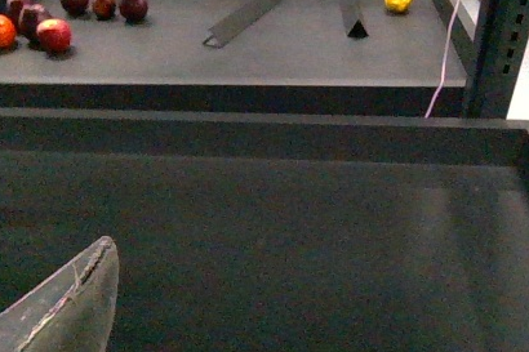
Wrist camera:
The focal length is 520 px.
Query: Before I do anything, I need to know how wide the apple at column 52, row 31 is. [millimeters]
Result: Roughly 78 mm.
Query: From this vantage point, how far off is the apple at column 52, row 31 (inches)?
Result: Roughly 47 in from the viewpoint.
